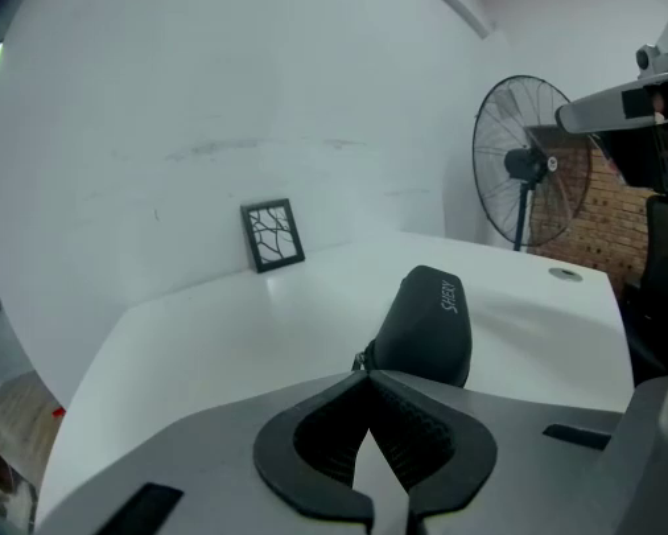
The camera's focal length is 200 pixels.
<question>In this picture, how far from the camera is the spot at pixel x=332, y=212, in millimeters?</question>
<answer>528 mm.</answer>
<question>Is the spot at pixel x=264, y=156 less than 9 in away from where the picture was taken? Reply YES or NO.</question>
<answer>NO.</answer>
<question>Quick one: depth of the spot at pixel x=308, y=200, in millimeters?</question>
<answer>489 mm.</answer>
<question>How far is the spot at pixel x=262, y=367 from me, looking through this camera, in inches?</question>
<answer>7.0 in.</answer>
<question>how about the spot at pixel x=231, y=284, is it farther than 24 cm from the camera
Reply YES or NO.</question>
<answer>YES.</answer>
